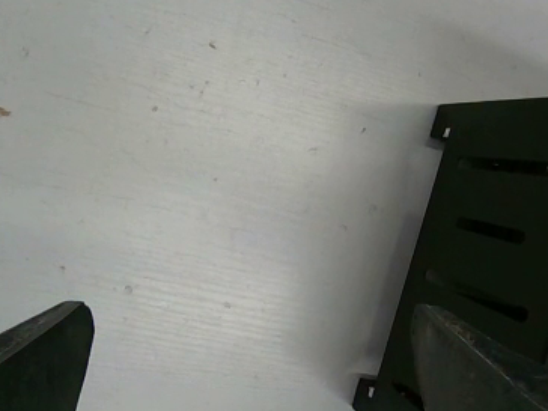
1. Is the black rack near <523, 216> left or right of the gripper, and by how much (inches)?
right: 4.6 in
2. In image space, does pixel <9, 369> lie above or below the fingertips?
below
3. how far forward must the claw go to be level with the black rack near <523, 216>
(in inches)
3.8 in
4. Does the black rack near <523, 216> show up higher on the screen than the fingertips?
yes
